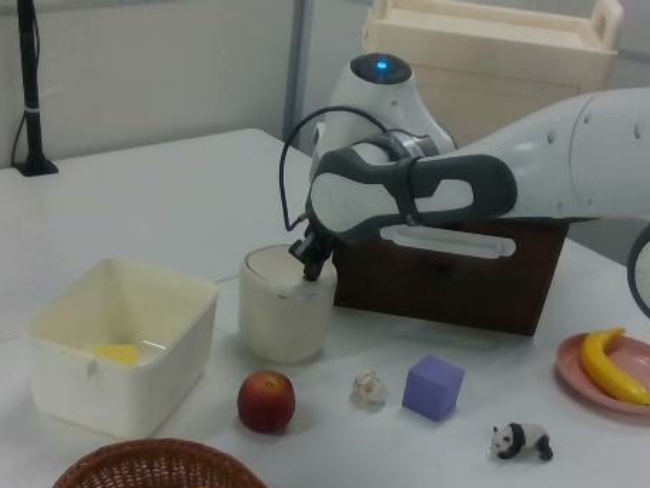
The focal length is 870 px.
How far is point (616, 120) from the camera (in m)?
0.71
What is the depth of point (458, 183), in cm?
80.2
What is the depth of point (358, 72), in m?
0.95
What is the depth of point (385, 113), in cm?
95.5
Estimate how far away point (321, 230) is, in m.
1.13
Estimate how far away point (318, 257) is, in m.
1.19
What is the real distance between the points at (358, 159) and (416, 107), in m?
0.11
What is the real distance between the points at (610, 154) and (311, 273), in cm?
56.4
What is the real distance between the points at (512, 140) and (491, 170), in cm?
3.3
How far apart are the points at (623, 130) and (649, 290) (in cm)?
14.2
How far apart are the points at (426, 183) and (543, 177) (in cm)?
11.2
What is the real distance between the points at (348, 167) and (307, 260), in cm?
27.2
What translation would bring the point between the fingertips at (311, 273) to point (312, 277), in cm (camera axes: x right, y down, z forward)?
0.2, 0.7, -0.9
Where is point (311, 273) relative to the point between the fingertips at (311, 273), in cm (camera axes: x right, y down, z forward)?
-0.1, 0.2, -2.2
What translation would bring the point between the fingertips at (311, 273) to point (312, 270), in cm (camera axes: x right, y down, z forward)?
0.1, -0.2, -2.6
